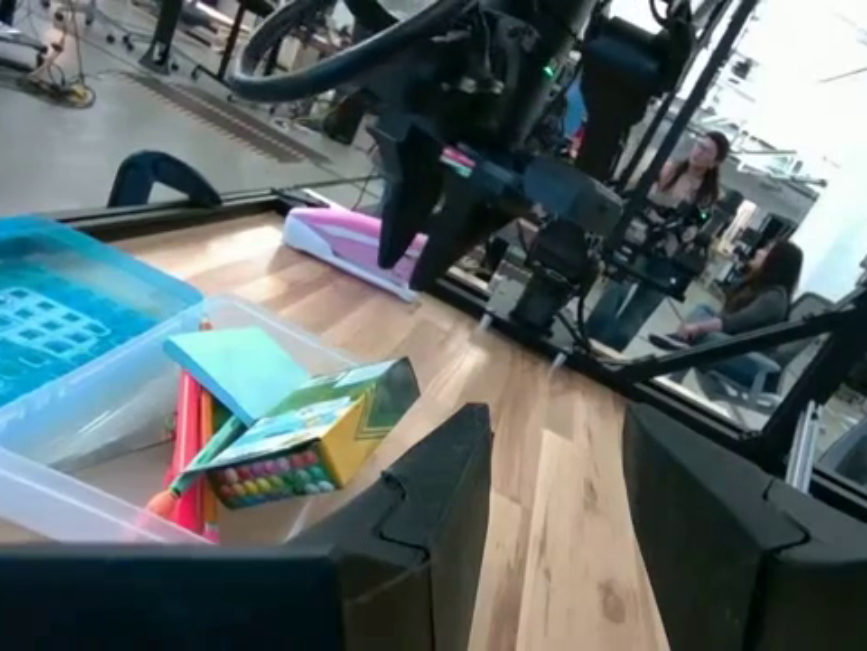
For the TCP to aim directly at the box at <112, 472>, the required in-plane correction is 20.9 centimetres left and 10.9 centimetres down.
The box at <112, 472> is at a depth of 28.7 centimetres.
